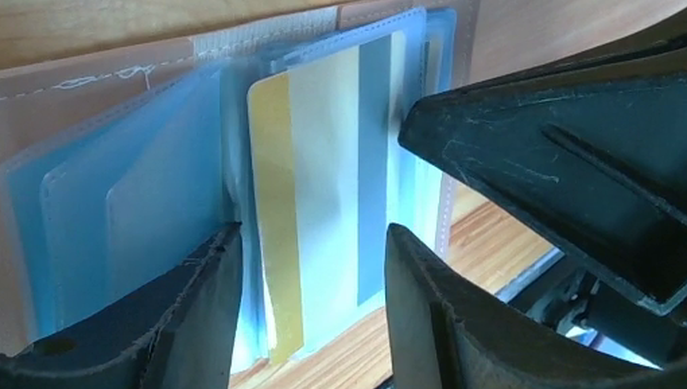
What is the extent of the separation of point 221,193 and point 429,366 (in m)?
0.072

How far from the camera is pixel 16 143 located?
0.104 m

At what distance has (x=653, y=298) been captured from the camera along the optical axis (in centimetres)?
15.1

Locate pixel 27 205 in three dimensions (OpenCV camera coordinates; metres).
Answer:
(-0.061, 0.002, 0.110)

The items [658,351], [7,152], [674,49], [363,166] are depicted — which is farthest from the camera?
[658,351]

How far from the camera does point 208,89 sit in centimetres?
12.8

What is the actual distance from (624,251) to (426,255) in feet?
0.224

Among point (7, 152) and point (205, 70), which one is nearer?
point (7, 152)

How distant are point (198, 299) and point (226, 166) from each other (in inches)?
2.10

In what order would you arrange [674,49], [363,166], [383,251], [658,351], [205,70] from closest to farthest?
[205,70], [674,49], [363,166], [383,251], [658,351]

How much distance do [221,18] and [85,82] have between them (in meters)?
0.032

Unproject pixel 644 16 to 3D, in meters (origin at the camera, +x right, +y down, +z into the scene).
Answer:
(0.149, -0.088, 0.290)

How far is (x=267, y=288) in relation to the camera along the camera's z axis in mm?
168

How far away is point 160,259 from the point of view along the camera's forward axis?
0.137 metres

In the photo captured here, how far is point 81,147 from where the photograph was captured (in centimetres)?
11.3

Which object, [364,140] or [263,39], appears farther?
[364,140]

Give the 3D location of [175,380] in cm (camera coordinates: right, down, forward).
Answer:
(-2.2, 2.5, 7.7)

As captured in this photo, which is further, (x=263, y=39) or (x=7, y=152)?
(x=263, y=39)

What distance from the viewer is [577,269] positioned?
0.352m

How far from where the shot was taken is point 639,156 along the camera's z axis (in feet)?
0.480

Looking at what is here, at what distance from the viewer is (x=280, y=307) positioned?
176mm

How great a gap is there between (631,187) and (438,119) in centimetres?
5.0

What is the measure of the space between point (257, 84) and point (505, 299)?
226mm
